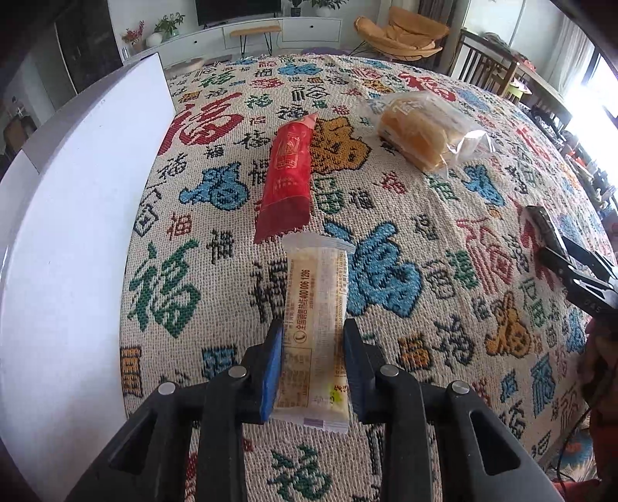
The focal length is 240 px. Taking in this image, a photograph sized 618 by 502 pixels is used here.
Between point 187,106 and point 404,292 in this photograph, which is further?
point 187,106

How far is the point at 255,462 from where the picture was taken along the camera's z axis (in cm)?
10.0

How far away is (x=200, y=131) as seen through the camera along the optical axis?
213mm

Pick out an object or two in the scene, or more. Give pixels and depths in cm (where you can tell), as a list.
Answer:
- bread (421,131): 16.3 cm
- cloth (444,348): 13.2 cm
- white box (77,232)
- pale bar (315,328): 11.5 cm
- red pack (288,182): 14.8 cm

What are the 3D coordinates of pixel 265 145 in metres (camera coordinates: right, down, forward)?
(-0.044, -0.113, 0.201)

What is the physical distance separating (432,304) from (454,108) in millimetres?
210

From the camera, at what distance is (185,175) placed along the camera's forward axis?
18.3 centimetres

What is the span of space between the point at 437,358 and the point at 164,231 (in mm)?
215

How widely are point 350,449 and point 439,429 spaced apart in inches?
2.96

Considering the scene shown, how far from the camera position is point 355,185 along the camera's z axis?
0.18m

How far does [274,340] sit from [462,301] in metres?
0.13

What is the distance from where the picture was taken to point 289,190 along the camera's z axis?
146 mm

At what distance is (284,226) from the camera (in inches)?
5.97

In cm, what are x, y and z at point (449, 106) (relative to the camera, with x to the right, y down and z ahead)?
(14.2, -16.6, 17.6)

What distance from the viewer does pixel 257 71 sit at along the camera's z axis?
29.2 cm

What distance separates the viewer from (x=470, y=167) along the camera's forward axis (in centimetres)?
21.0

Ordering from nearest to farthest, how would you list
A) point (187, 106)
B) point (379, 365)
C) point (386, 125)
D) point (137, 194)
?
point (379, 365) < point (137, 194) < point (386, 125) < point (187, 106)

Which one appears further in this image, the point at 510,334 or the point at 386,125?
the point at 386,125
